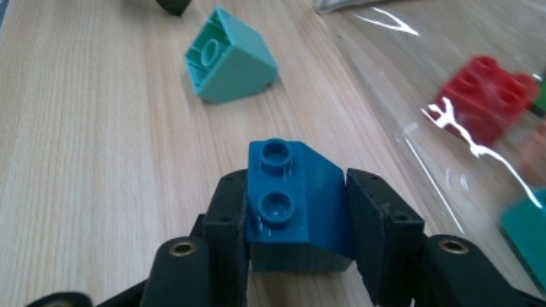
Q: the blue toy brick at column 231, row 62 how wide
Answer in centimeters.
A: 4.2 cm.
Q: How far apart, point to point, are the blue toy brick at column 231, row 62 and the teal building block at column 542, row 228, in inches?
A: 5.2 in.
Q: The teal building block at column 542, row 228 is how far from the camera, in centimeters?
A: 10.3 cm.
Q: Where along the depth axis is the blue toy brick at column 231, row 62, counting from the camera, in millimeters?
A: 140 mm.
